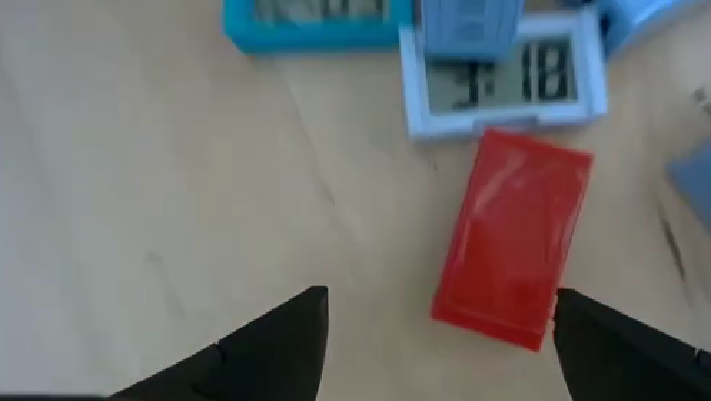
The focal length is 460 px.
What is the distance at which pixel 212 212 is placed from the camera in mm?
166

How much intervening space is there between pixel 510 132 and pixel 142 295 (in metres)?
0.135

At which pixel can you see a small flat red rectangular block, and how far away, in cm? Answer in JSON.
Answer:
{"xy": [512, 239], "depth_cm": 13.1}

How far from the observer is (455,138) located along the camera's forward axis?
0.148 m

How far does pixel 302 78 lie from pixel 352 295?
7.8cm

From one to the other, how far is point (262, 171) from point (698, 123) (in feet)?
0.488

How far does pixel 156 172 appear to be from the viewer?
17.0cm

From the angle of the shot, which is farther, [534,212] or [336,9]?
[336,9]

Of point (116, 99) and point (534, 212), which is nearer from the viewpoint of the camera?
point (534, 212)

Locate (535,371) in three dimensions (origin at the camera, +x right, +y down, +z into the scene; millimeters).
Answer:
(59, 56, 144)

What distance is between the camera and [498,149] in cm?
13.6

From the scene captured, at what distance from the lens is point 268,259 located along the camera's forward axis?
161 mm

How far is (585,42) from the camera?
0.456ft

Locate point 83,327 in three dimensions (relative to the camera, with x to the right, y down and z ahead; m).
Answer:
(-0.094, 0.044, 0.167)

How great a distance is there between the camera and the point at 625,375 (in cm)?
7.2

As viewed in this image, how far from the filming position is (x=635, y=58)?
0.498ft

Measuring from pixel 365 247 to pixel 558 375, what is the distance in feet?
0.250

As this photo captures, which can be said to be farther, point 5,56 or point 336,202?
point 5,56
